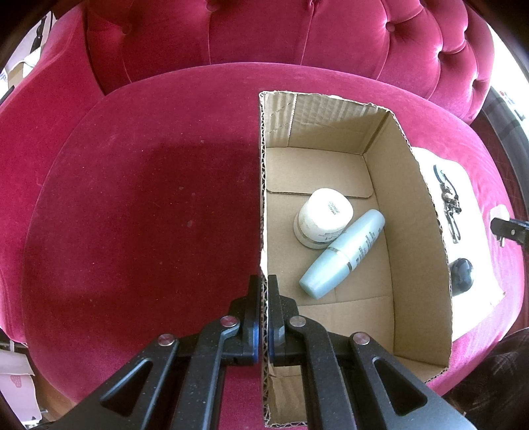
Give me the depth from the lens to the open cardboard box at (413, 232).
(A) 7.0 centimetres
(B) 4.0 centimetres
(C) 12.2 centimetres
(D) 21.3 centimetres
(C) 12.2 centimetres
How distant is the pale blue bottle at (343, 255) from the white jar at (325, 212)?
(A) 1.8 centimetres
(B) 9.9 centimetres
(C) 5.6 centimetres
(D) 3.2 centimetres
(D) 3.2 centimetres
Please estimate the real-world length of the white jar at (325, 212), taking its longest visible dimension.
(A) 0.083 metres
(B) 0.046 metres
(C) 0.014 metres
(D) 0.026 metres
(B) 0.046 metres
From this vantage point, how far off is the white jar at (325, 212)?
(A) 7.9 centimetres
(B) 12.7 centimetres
(B) 12.7 centimetres
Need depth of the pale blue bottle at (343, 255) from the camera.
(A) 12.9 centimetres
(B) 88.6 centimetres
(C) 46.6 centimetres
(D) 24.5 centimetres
(A) 12.9 centimetres
